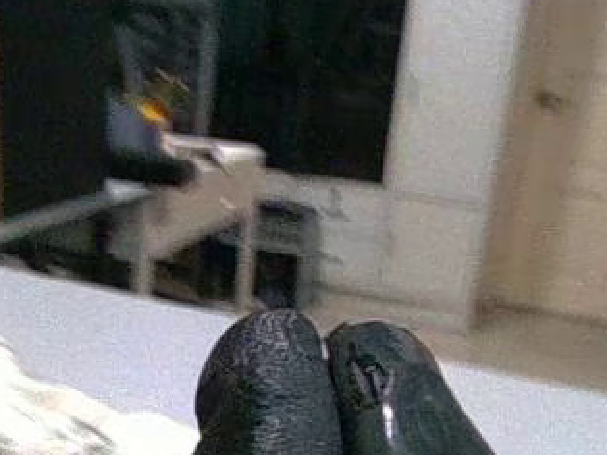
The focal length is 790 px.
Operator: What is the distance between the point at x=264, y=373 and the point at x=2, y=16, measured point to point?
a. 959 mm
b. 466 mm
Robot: a
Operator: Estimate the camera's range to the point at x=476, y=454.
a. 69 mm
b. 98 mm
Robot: a
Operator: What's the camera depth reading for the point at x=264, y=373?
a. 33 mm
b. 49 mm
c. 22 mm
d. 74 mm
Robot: d
